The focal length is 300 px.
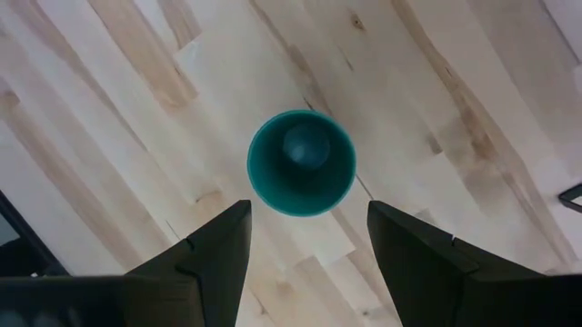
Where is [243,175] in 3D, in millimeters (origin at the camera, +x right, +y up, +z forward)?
(-50, -15, 323)

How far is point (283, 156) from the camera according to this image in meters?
0.313

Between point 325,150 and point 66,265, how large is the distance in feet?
1.142

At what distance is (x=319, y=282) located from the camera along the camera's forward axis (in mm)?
338

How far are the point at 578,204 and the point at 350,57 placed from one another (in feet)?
0.875

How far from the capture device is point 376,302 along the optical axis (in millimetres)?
336

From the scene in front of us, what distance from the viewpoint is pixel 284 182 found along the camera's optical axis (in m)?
0.274

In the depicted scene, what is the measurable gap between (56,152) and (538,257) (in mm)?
545

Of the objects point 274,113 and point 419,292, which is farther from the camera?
point 274,113

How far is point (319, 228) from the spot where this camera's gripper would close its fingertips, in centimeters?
22.5

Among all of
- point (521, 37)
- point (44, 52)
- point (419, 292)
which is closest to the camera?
point (419, 292)

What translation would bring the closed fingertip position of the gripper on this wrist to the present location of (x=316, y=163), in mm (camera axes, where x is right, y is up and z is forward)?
(18, 17, 204)

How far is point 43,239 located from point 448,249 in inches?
17.84

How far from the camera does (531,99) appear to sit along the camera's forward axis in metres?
0.283

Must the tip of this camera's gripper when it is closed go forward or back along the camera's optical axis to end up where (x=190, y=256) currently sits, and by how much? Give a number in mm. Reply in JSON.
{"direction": "back", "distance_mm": 45}

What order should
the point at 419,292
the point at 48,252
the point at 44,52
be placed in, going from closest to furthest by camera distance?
the point at 419,292 < the point at 44,52 < the point at 48,252

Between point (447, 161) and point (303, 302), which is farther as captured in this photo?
point (303, 302)

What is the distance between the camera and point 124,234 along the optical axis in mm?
349

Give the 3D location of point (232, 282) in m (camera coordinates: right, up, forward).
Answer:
(-0.015, -0.033, 0.080)

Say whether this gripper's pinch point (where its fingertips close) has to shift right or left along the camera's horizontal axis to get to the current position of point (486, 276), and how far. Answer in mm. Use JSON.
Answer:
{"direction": "right", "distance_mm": 29}

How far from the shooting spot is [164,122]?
1.051 ft

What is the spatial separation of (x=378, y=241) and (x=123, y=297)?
82 mm

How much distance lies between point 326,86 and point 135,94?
0.671ft

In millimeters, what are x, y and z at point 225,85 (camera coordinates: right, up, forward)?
(-65, 79, 307)

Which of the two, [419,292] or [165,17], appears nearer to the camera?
[419,292]

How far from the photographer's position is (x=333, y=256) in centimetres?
33.1

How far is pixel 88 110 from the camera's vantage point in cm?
32.6
